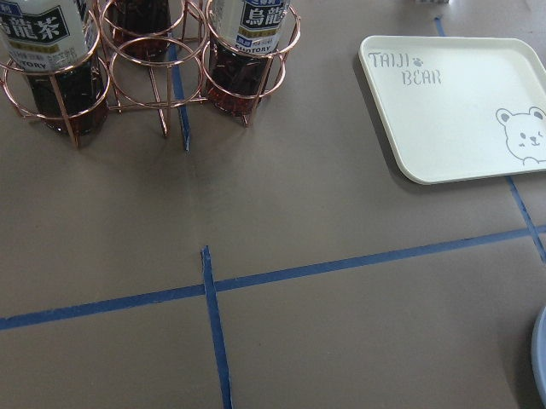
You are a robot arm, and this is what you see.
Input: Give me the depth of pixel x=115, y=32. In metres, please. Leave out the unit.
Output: 0.423
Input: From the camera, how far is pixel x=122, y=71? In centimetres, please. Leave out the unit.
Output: 43.4
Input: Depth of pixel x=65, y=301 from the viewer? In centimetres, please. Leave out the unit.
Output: 33.7
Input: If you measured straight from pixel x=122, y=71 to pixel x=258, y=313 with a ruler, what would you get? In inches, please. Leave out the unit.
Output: 11.8
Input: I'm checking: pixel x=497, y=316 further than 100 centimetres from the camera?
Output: No.
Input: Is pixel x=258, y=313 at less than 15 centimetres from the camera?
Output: No.
